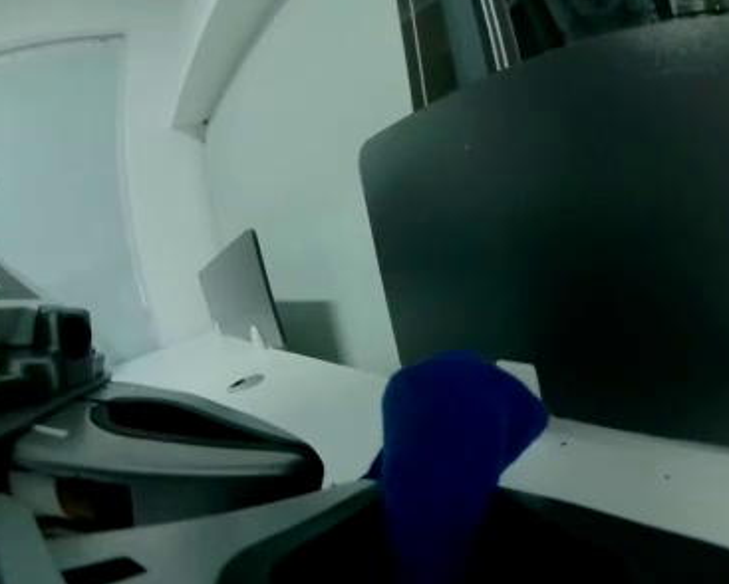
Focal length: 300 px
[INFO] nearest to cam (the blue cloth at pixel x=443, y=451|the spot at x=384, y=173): the blue cloth at pixel x=443, y=451
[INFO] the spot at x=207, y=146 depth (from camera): 140.1 cm
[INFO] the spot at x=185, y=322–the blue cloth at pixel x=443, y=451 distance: 157.9 cm
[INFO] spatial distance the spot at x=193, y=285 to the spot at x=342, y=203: 110.4 cm
